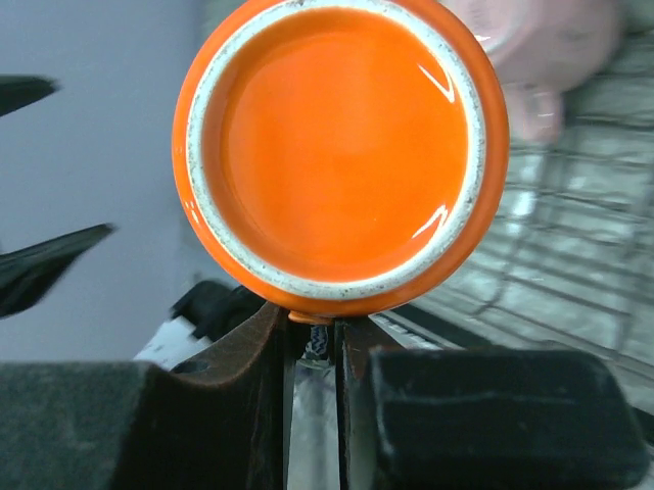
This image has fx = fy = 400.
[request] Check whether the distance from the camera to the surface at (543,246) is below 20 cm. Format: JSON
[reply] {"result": false}
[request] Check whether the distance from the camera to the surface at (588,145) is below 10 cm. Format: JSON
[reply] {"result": false}
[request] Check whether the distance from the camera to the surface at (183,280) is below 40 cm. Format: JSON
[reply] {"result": false}
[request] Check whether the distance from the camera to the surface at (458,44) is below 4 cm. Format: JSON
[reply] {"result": false}
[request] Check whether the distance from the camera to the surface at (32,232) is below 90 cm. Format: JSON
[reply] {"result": true}
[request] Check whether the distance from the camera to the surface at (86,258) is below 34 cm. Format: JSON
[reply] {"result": false}
